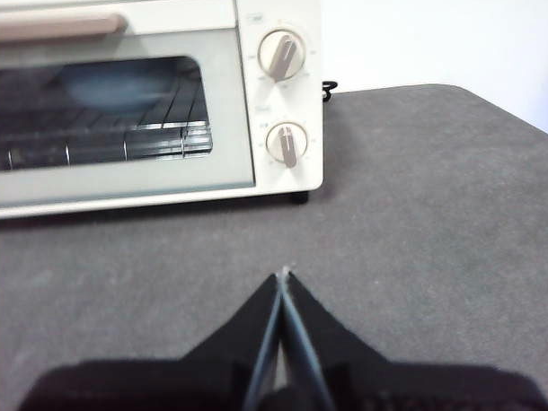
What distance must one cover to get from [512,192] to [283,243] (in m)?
0.252

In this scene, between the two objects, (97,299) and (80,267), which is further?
(80,267)

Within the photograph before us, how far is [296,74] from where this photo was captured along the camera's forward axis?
12.87 inches

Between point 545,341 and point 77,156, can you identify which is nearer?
point 545,341

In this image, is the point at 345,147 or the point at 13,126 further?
the point at 345,147

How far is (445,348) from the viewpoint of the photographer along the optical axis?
0.260 metres

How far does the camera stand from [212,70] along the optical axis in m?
0.323

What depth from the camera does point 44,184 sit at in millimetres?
363

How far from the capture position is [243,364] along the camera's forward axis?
69 mm

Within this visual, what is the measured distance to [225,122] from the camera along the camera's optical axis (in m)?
0.346

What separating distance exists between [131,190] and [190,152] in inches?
2.62

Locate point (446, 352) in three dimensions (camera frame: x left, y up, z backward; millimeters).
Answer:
(-111, -94, -258)

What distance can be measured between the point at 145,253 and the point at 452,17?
667mm

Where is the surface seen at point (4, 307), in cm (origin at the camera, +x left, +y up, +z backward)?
(20.0, -7.6, -30.8)

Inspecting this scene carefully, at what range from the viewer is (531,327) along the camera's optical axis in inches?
10.67

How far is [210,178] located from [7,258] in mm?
187

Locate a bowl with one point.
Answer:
(111, 83)

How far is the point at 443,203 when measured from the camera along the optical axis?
1.334 ft
